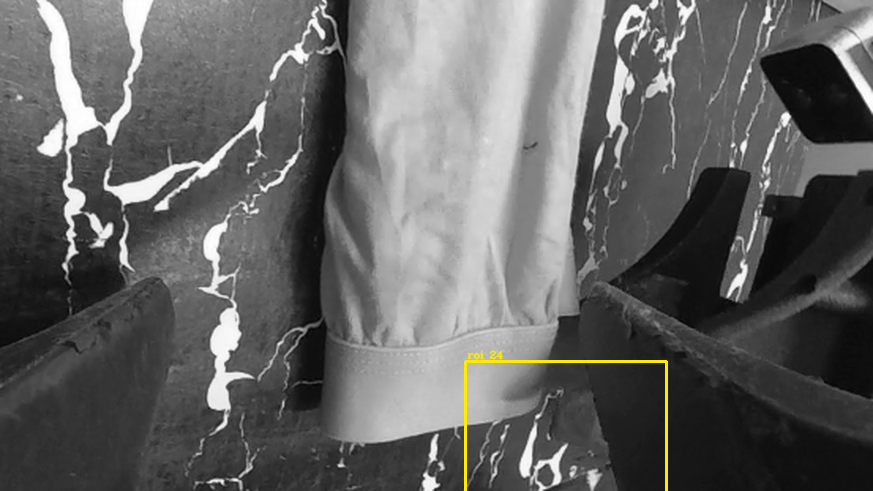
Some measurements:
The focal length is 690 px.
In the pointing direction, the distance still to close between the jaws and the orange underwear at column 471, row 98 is six centimetres.
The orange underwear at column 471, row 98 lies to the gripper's right.
